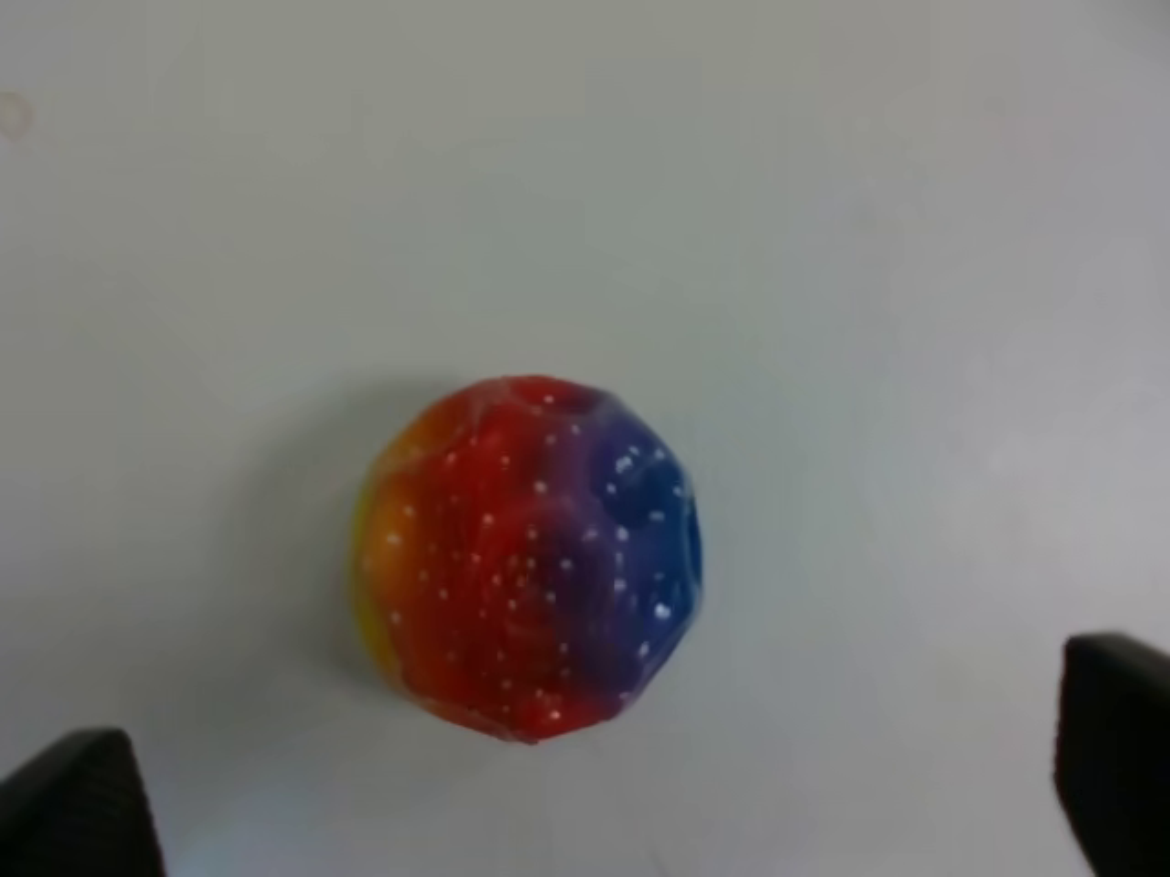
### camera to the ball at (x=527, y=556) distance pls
16.2cm

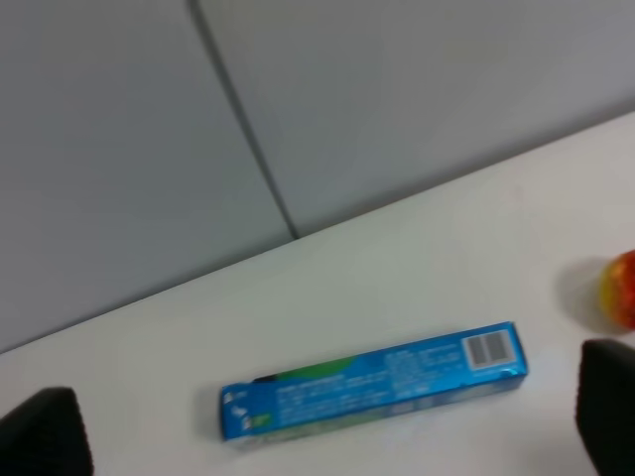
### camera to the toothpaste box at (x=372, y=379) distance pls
45.3cm

